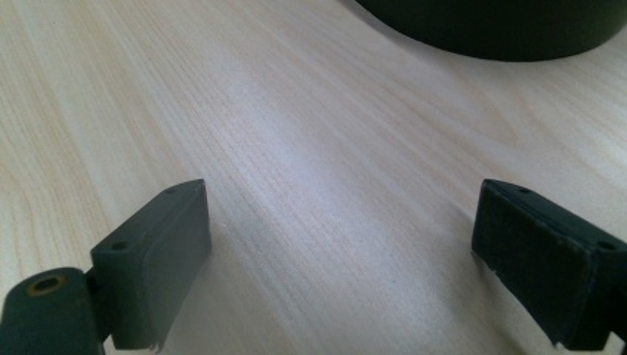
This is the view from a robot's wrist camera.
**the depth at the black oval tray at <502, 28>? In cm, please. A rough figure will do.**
It's roughly 13 centimetres from the lens.

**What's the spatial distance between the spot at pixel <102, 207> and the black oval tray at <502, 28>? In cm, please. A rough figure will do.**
They're about 17 centimetres apart.

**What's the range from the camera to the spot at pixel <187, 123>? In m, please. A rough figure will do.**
Roughly 0.12 metres from the viewpoint.

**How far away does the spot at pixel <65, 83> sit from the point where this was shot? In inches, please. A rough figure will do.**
5 inches from the camera.

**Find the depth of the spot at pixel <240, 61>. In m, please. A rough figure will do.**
Depth: 0.14 metres.

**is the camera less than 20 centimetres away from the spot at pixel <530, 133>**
Yep.

